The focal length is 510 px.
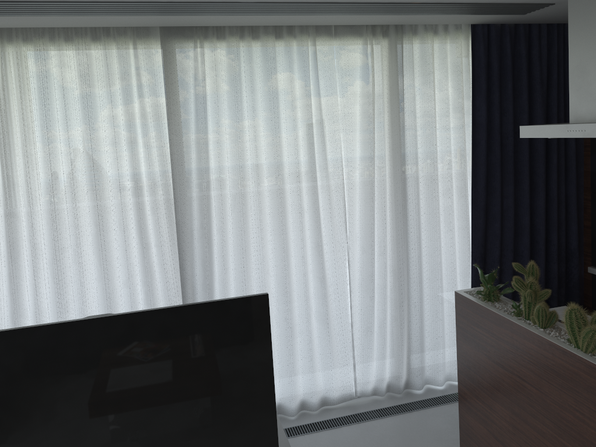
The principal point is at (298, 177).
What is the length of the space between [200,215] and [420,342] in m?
1.80

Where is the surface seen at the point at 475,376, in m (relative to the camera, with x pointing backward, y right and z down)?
(-2.73, 0.94, 1.06)

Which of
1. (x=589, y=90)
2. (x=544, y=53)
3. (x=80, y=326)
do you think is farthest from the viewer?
(x=544, y=53)

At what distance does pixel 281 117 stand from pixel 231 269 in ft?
3.37

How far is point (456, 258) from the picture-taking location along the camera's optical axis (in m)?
3.68

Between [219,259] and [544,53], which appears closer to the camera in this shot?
[219,259]

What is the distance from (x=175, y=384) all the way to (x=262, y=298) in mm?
445

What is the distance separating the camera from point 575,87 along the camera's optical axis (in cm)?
233

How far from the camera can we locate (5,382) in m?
1.75

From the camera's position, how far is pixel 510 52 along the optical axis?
3.58 m

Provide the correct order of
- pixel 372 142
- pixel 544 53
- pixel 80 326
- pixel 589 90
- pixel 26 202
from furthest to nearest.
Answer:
pixel 544 53 → pixel 372 142 → pixel 26 202 → pixel 589 90 → pixel 80 326

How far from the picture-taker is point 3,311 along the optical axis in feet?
9.87

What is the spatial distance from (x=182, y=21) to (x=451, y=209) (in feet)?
7.16

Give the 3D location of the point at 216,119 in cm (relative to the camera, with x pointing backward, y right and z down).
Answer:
(-317, -50, -36)

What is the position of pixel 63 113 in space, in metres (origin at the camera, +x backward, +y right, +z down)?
(-2.98, -1.36, -0.37)

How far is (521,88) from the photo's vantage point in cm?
365

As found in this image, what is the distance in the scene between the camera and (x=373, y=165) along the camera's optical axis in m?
3.40

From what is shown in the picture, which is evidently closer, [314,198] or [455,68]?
[314,198]

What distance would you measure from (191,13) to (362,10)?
36.8 inches

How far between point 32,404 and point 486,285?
2107 mm

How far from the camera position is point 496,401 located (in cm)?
257

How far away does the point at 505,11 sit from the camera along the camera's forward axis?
3109 mm

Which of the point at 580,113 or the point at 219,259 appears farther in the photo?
the point at 219,259
